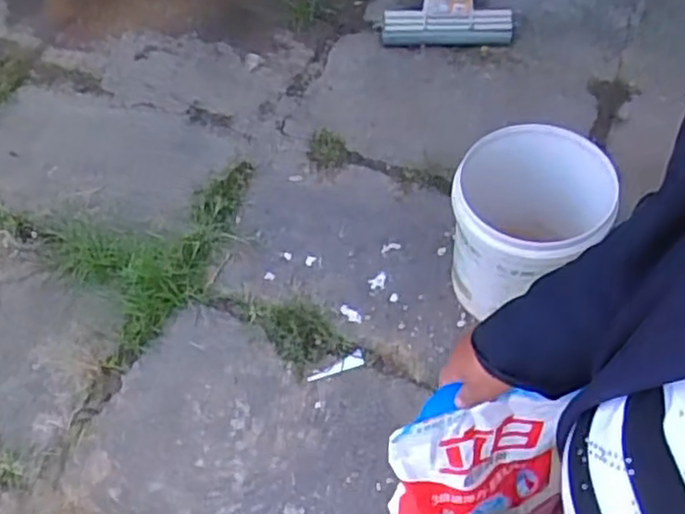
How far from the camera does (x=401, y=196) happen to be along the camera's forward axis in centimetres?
180.8

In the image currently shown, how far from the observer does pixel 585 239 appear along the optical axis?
1.292 metres

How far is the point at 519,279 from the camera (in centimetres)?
136.5

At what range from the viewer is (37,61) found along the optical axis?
2146 millimetres

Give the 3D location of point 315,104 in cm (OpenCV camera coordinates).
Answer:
(-7.7, -43.0, 198.3)

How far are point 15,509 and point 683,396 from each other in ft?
4.793

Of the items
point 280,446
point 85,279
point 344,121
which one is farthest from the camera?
point 344,121

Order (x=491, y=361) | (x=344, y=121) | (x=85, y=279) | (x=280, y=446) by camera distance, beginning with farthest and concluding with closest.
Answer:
(x=344, y=121)
(x=85, y=279)
(x=280, y=446)
(x=491, y=361)

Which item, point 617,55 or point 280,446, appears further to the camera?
point 617,55

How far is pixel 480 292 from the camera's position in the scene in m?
1.482

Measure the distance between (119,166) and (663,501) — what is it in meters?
1.789

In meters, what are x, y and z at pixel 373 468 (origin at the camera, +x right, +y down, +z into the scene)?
(0.062, 0.426, 1.421)

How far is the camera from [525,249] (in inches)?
51.18

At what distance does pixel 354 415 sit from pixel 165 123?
3.260ft

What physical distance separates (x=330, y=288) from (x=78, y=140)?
0.851m

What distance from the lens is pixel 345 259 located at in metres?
1.709

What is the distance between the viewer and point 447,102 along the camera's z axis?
1944 millimetres

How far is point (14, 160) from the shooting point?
1915mm

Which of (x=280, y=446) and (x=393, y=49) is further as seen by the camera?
(x=393, y=49)

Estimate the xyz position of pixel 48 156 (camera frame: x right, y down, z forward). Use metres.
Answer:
(-0.795, -0.272, 1.909)

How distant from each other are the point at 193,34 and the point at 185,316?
0.961 m

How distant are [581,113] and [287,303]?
98.8 cm

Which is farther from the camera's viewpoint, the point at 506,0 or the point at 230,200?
the point at 506,0
